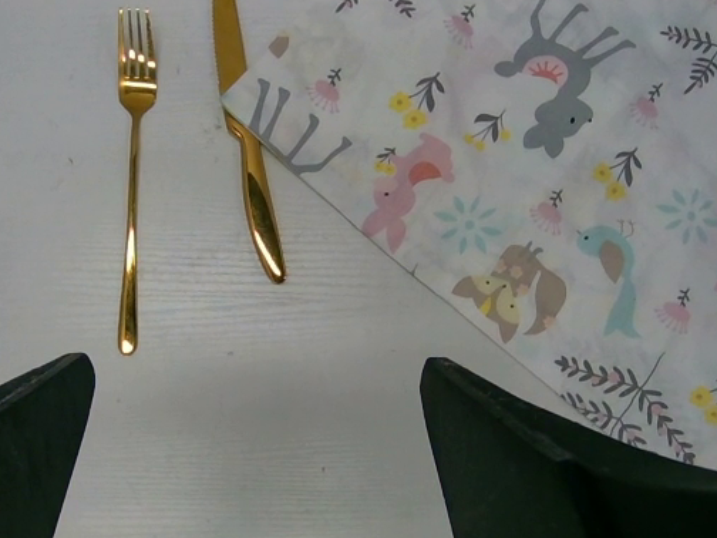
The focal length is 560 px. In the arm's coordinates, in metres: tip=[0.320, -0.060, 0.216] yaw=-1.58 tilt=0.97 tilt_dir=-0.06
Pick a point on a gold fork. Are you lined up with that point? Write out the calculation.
Gold fork: pixel (130, 167)
Spot straight below the gripper: (247, 358)
Gap right in the image ≈ -0.073 m
Gap up in the image ≈ 0.119 m
Image right, in the arm's axes = (cos(yaw), sin(yaw)) = (cos(-1.58), sin(-1.58)) = (-0.009, -1.000)
Image up, in the arm's axes = (-sin(yaw), cos(yaw)) = (1.000, -0.009)
Move = gap right * image right + gap up * image up = -0.073 * (-0.009, -1.000) + 0.119 * (1.000, -0.009) = (0.120, 0.072) m
Target = tip + move = (0.320, -0.060) + (0.120, 0.072) = (0.440, 0.012) m
Length of the move = sqrt(0.120^2 + 0.072^2) = 0.140 m
Lined up (within 0.02 m)? 0.140 >= 0.02, so no
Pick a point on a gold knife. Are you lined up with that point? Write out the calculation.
Gold knife: pixel (249, 167)
Spot straight below the gripper: (247, 358)
Gap right in the image ≈ 0.001 m
Gap up in the image ≈ 0.119 m
Image right, in the arm's axes = (cos(yaw), sin(yaw)) = (cos(-1.58), sin(-1.58)) = (-0.009, -1.000)
Image up, in the arm's axes = (-sin(yaw), cos(yaw)) = (1.000, -0.009)
Move = gap right * image right + gap up * image up = 0.001 * (-0.009, -1.000) + 0.119 * (1.000, -0.009) = (0.119, -0.002) m
Target = tip + move = (0.320, -0.060) + (0.119, -0.002) = (0.439, -0.062) m
Length of the move = sqrt(0.119^2 + (-0.002)^2) = 0.119 m
Lined up (within 0.02 m)? 0.119 >= 0.02, so no
